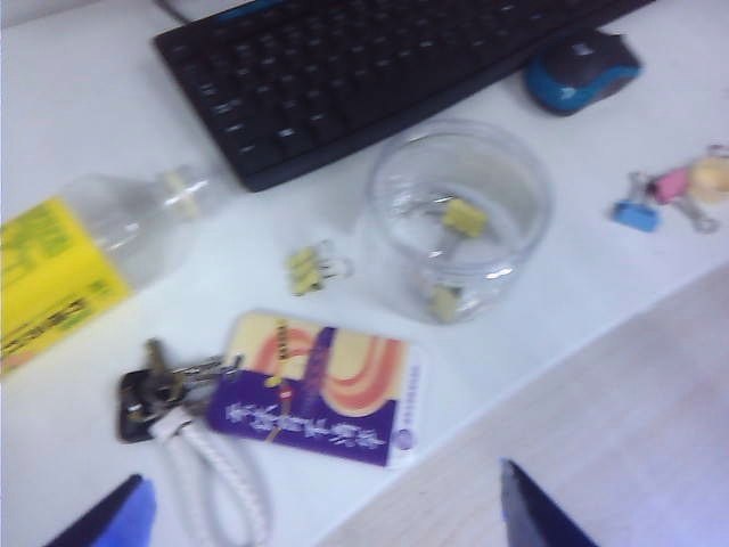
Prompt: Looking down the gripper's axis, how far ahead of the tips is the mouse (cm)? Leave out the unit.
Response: 32.9

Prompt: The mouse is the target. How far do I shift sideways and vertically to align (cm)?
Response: right by 15.7, up by 3.1

